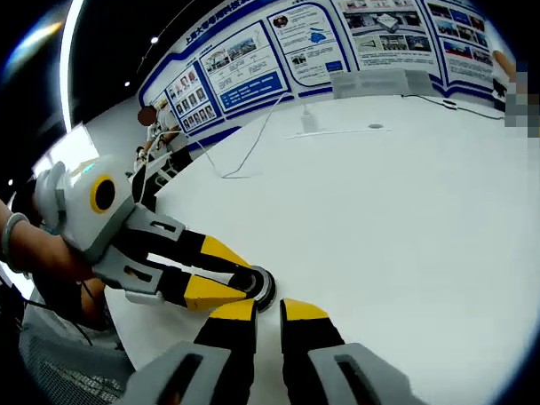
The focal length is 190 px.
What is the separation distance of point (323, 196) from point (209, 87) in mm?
2966

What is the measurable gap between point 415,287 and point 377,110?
603 mm

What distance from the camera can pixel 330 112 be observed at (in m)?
0.62

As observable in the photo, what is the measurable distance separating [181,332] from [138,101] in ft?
16.90

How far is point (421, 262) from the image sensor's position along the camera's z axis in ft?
0.38

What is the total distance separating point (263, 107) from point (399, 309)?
2.60 metres

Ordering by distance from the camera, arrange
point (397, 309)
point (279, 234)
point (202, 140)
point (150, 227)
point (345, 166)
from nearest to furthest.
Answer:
1. point (397, 309)
2. point (150, 227)
3. point (279, 234)
4. point (345, 166)
5. point (202, 140)

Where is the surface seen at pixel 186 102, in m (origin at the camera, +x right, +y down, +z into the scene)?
(-1.464, -1.796, 2.773)

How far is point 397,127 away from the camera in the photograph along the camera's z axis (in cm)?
34.6

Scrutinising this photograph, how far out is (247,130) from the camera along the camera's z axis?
852mm

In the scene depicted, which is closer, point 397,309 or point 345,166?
point 397,309

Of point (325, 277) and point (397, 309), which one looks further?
point (325, 277)

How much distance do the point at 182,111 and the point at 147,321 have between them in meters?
3.67

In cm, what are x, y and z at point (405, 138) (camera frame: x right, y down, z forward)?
(27.4, -13.5, 29.3)

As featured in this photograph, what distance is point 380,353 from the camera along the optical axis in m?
0.08

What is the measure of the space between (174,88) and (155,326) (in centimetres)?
372.4

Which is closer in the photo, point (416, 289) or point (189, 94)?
point (416, 289)

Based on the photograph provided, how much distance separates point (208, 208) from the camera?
1.095 feet

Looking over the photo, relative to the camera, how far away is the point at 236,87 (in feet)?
7.33

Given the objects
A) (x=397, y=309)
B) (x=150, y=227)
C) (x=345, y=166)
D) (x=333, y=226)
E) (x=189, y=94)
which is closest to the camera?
(x=397, y=309)

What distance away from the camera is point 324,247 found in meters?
0.17

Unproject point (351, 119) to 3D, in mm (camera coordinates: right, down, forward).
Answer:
(240, -249, 483)

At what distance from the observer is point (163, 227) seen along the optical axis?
15.4 cm
